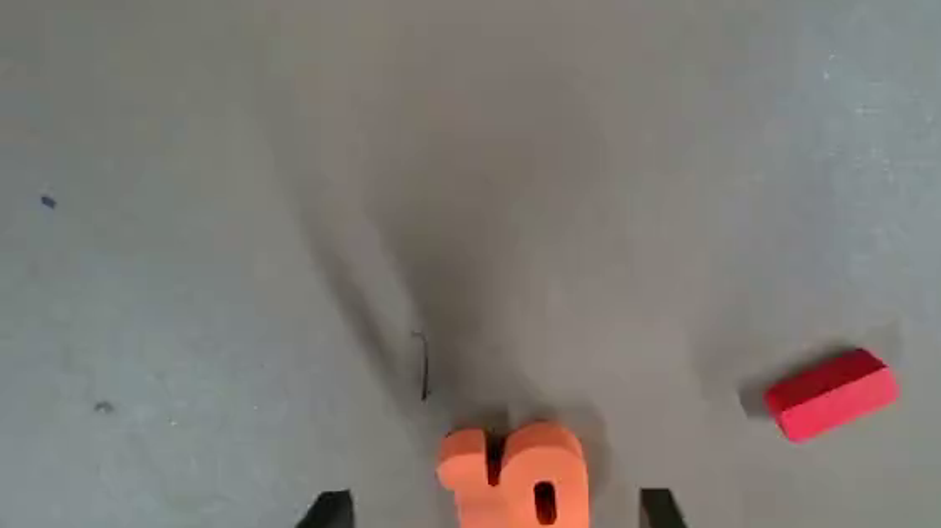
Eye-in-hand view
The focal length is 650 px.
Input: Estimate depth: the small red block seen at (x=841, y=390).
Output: 17.2 cm.
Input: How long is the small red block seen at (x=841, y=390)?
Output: 3.3 cm.
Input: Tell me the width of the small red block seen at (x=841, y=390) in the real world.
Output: 1.7 cm.
